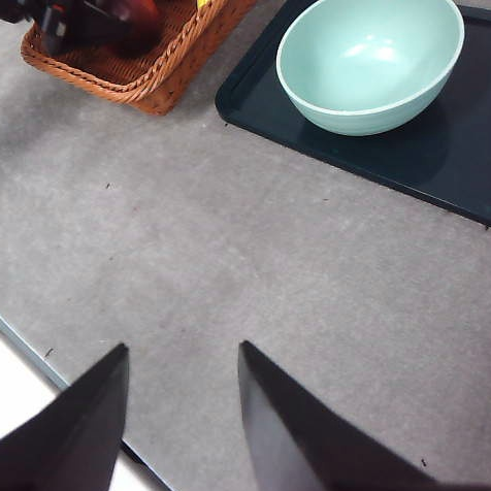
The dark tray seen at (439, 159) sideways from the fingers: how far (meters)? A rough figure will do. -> Estimate: 0.18 meters right.
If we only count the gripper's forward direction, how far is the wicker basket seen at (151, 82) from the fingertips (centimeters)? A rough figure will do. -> Looks like 30 centimeters.
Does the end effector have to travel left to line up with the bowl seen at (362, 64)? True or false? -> False.
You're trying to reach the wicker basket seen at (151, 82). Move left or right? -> It's left for the wicker basket seen at (151, 82).
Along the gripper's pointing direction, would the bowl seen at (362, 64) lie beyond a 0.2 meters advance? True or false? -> True.
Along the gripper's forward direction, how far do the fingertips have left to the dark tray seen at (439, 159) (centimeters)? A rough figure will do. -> Estimated 22 centimeters.
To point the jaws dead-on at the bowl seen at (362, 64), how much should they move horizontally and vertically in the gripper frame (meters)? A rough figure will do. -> The gripper should go 0.14 meters right and 0.07 meters up.
